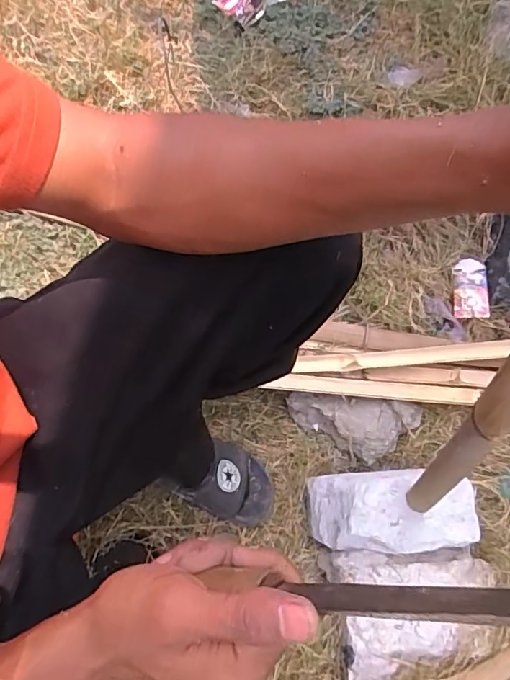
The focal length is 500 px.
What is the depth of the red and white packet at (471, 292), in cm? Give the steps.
Opposite edges: (468, 258), (471, 318)
Physical size ~ 9.8 cm
Apparent size = sqrt((471 - 468)**2 + (318 - 258)**2) = 60 px
Distance = focal length * physical size / apparent size = 500 * 9.8 / 60 = 81.7 cm
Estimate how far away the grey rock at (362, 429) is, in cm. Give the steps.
Opposite edges: (286, 406), (422, 418)
Physical size ~ 19.9 cm
Apparent size = sqrt((422 - 286)**2 + (418 - 406)**2) = 137 px
Distance = focal length * physical size / apparent size = 500 * 19.9 / 137 = 72.6 cm
